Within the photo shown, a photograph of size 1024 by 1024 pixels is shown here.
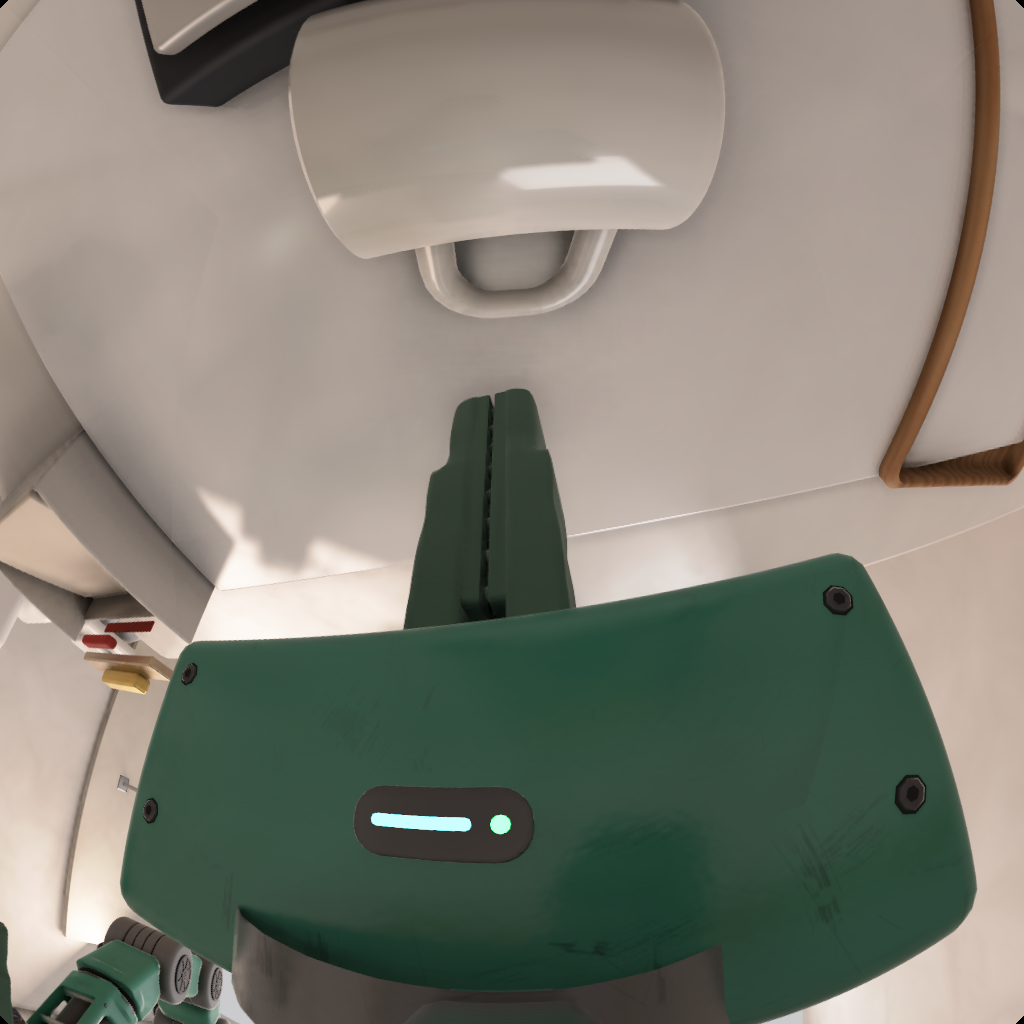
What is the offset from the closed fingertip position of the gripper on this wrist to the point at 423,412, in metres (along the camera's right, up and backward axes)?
(-0.028, -0.004, -0.009)

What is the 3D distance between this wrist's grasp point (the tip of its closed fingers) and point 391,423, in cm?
4.3

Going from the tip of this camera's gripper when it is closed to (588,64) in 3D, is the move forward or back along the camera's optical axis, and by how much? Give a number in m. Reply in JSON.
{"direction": "back", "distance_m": 0.099}

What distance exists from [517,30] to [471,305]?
8.5 centimetres

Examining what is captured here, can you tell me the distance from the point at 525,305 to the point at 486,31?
0.085 metres

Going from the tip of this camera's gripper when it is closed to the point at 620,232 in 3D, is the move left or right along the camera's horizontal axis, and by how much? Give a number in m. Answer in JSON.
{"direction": "right", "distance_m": 0.035}

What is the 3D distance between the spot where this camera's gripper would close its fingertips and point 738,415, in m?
0.093

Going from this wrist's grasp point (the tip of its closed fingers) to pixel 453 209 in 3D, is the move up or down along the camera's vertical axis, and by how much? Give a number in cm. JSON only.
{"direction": "up", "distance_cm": 1.7}

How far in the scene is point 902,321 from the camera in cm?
11.4

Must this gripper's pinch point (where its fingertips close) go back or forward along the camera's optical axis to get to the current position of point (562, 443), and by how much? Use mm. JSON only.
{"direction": "forward", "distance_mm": 20}

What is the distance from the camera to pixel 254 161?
83mm

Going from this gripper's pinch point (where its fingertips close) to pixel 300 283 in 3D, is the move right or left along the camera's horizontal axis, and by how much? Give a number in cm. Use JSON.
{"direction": "left", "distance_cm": 6.4}

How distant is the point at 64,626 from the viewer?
0.218 meters

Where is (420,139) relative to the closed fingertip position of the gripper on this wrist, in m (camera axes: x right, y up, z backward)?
(-0.011, 0.021, 0.090)

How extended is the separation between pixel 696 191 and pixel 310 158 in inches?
2.77

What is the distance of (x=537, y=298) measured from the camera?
12.0 cm

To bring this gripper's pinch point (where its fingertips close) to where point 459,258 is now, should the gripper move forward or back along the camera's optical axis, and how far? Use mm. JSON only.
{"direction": "back", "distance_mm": 28}

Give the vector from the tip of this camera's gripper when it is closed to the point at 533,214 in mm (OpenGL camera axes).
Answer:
(8, 19, 70)

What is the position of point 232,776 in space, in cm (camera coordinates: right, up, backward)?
(-3.6, -3.4, -4.1)

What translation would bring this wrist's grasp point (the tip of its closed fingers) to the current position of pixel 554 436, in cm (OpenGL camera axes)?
(1.9, -1.1, -1.8)
